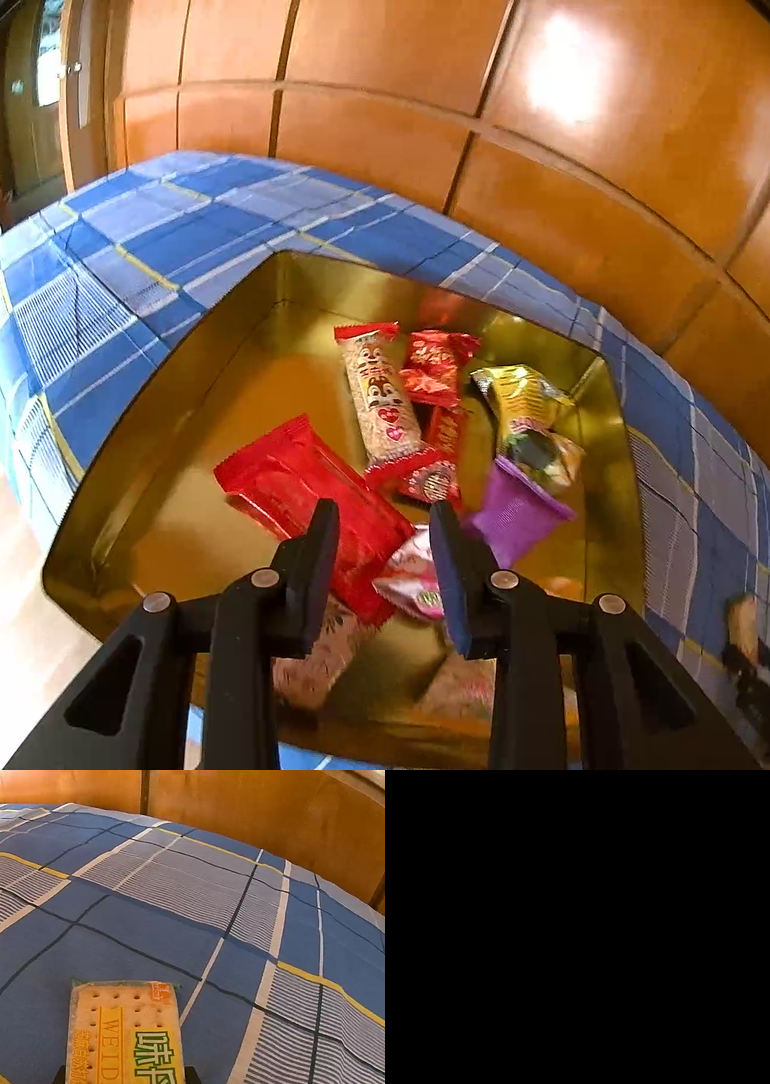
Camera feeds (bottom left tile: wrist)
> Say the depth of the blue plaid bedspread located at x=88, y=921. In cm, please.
18 cm.
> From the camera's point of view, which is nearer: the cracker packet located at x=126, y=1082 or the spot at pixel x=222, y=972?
The cracker packet located at x=126, y=1082.
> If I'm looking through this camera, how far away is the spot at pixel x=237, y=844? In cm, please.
36 cm.
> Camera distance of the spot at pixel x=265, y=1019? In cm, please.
15 cm.
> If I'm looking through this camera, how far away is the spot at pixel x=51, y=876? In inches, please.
9 in.
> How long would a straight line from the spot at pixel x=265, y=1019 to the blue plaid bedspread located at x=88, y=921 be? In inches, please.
5 in.
